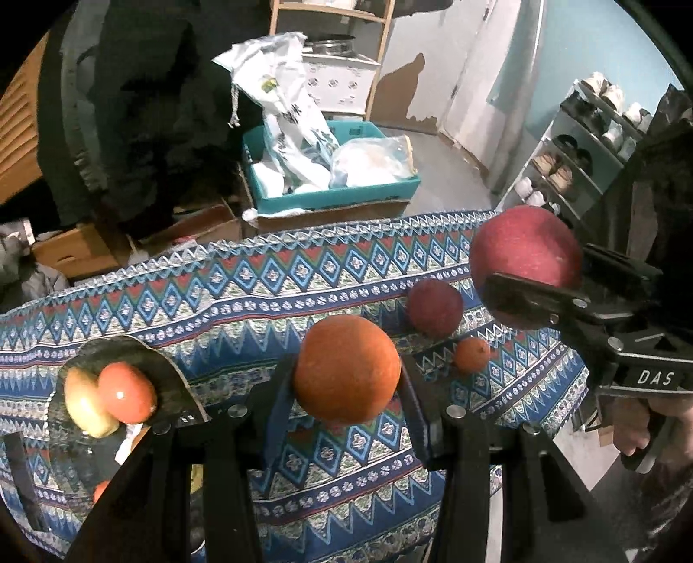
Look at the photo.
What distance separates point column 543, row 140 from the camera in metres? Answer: Around 0.771 m.
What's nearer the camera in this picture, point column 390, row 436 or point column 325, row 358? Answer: Point column 325, row 358.
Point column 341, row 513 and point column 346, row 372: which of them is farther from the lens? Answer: Point column 341, row 513.
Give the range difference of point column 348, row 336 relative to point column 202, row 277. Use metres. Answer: Around -0.183 m.
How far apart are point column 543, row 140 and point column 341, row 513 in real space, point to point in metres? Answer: Around 1.365 m.
